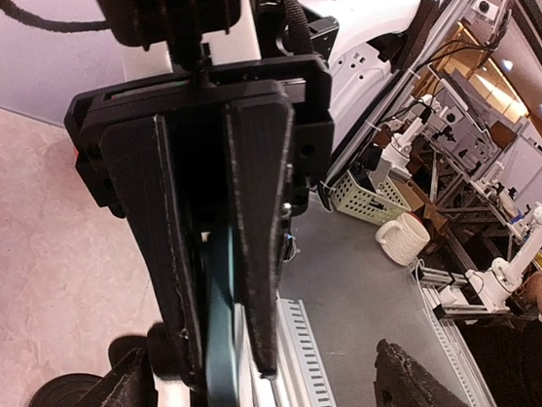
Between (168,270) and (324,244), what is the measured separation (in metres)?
0.589

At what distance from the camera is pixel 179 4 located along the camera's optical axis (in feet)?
0.228

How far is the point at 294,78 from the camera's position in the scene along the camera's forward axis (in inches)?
4.69

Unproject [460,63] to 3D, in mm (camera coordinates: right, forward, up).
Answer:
(2800, 4232, 2023)

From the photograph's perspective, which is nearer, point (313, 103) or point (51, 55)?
point (313, 103)

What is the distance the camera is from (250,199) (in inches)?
3.41

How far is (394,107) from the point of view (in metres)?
0.680

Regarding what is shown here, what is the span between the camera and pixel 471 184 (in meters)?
3.009

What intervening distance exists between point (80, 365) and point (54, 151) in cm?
32.7

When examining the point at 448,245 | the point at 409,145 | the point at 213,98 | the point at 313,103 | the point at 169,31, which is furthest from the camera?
the point at 448,245

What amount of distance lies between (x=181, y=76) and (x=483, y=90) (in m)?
5.206

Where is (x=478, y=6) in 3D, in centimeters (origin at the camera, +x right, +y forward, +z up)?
(43.5, 54.2, 40.4)

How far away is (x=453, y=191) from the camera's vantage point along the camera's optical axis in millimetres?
3404

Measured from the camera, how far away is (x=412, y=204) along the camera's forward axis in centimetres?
291.8

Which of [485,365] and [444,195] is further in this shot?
[444,195]

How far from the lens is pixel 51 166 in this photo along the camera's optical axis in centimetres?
42.0

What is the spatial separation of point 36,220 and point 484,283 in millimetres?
1069

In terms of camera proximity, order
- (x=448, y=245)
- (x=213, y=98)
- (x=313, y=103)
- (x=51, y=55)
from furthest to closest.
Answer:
1. (x=448, y=245)
2. (x=51, y=55)
3. (x=313, y=103)
4. (x=213, y=98)

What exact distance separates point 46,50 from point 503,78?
5160 mm

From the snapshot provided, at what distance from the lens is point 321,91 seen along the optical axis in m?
0.120

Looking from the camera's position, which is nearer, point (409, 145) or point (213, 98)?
point (213, 98)

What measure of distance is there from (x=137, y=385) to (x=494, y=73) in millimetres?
5303

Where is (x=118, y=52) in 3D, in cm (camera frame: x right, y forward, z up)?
(-25.9, 50.7, 25.7)
